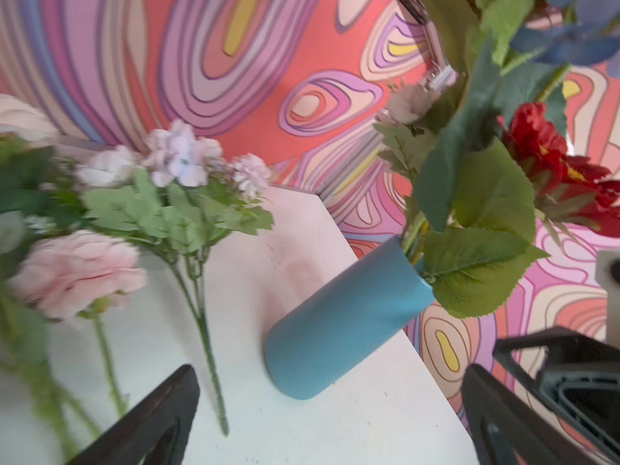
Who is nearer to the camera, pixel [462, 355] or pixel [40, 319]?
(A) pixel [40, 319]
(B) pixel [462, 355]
A
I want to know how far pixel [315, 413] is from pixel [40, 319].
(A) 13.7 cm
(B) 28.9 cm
B
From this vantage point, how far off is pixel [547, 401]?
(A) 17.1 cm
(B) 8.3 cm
A
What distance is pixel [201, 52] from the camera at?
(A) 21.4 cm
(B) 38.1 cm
B
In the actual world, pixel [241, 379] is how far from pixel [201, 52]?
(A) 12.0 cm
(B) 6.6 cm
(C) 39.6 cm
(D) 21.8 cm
C
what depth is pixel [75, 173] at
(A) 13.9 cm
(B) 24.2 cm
B
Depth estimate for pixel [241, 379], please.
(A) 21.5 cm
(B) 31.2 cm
B
